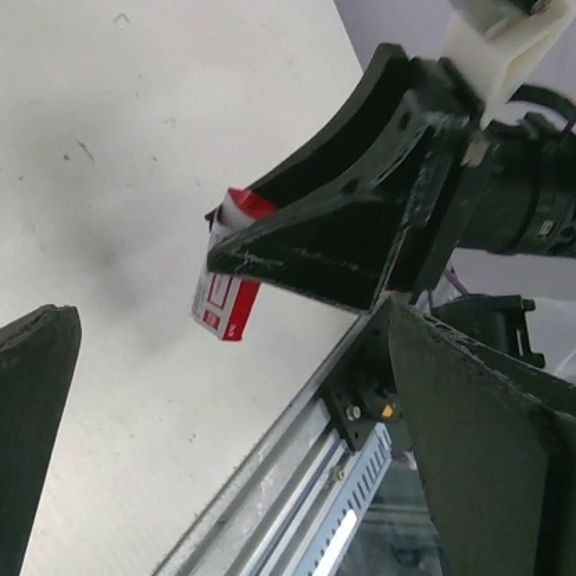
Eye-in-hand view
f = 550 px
Operator: From the tips of the fingers, how far forward along the approach axis is the white red-labelled box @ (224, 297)?
[A] 1 centimeter [B] 4 centimeters [C] 7 centimeters [D] 3 centimeters
Robot: [C]
